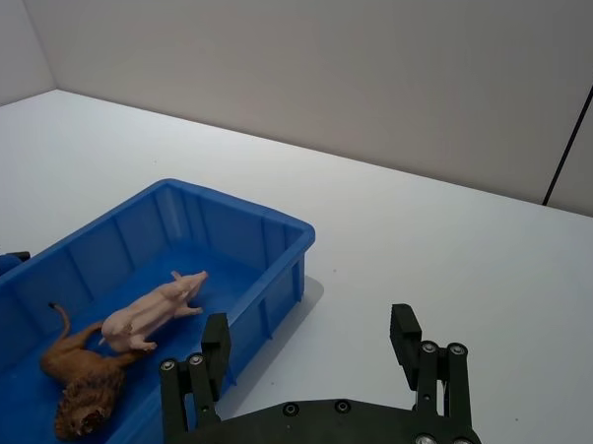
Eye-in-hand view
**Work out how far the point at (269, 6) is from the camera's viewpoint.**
Around 50.1 centimeters.

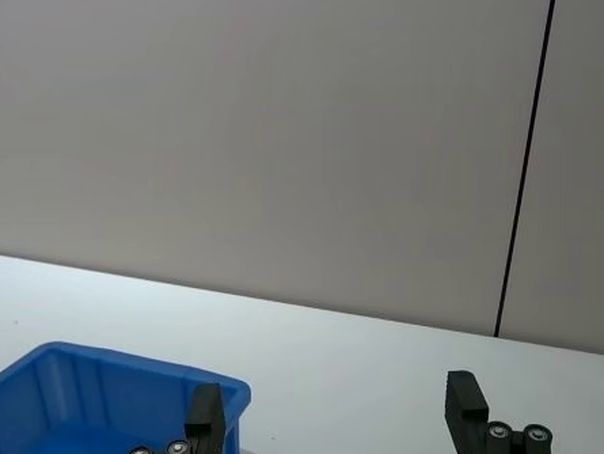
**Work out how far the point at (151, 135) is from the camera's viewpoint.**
Around 62.0 centimeters.

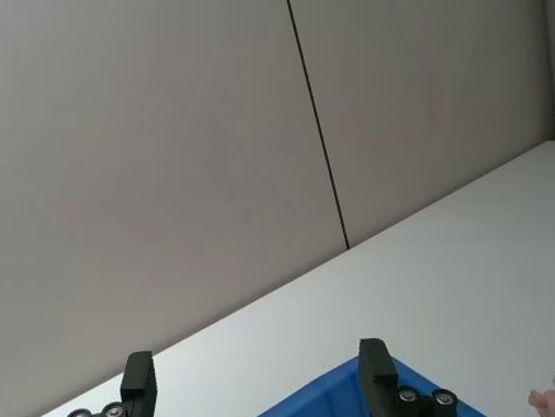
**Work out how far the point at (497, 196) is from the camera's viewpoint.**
Around 69.7 centimeters.

